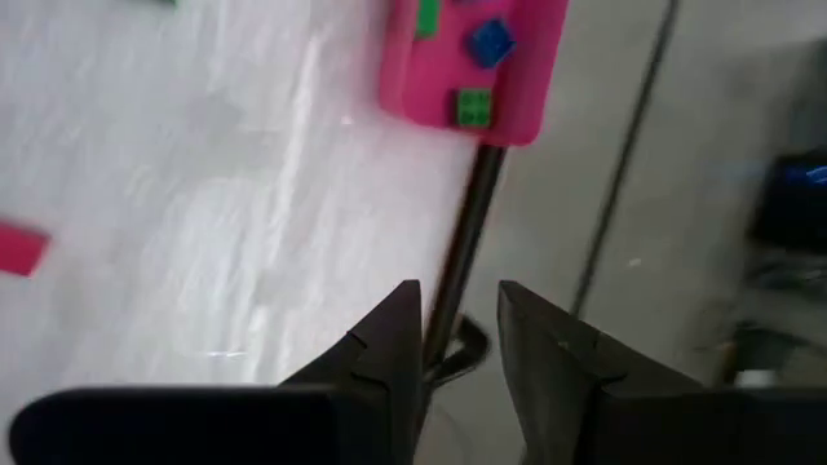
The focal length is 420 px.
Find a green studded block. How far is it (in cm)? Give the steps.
Location: (474, 97)
Edges: (474, 89), (474, 127)
Size in pixels = 127 - 89 = 38 px
Real size ≈ 3.1 cm
Depth = focal length · real size / size in pixels = 420 · 3.1 / 38 = 34.3 cm
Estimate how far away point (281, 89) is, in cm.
31.3
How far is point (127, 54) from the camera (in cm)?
26.9
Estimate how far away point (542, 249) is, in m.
1.592
